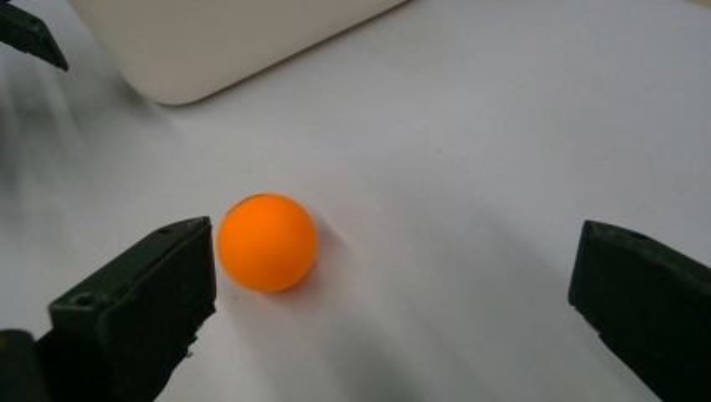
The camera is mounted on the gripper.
So which is further, the surface at 609,360 or the surface at 420,94?
1. the surface at 609,360
2. the surface at 420,94
2

Which object, the surface at 468,49 or the surface at 508,357, has more distance to the camera?
1. the surface at 468,49
2. the surface at 508,357
1

Range to the surface at 401,310?
1. 12.4 inches
2. 5.9 inches
3. 26.3 inches
2

The surface at 141,163 and the surface at 679,237: which of them is farther from the lens?
1. the surface at 679,237
2. the surface at 141,163
2

